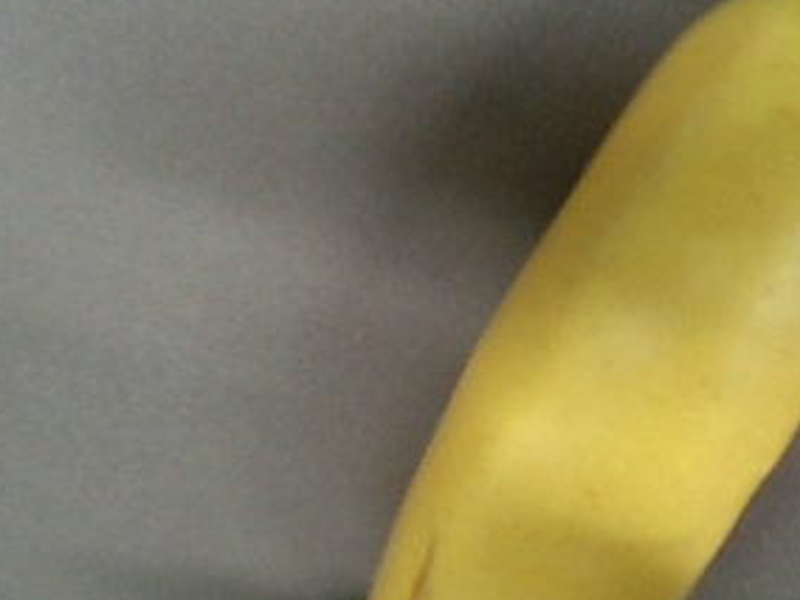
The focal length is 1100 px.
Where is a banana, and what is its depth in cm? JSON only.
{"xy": [776, 176], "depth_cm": 11.1}
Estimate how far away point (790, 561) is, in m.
0.165
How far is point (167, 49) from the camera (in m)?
0.142
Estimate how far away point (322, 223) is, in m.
0.149
